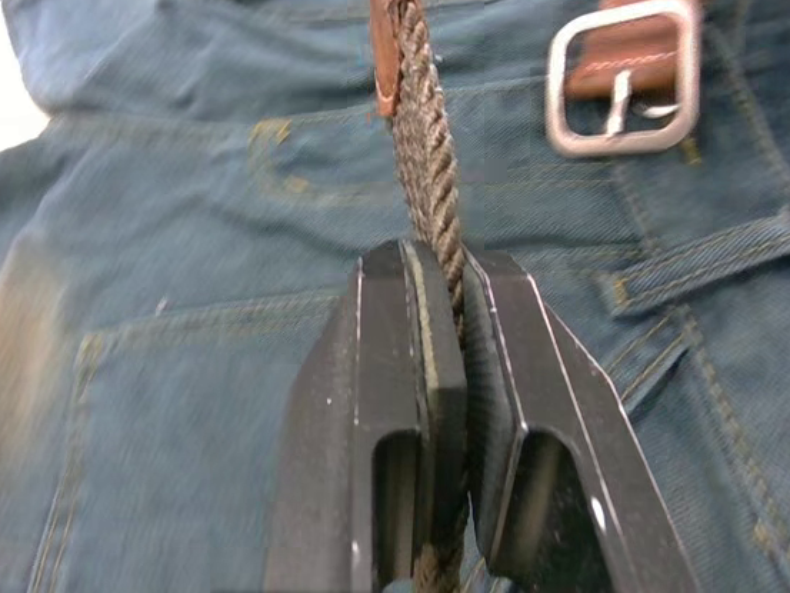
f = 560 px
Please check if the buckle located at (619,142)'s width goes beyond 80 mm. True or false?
false
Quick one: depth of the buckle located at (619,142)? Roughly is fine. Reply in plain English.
Roughly 169 mm from the viewpoint.
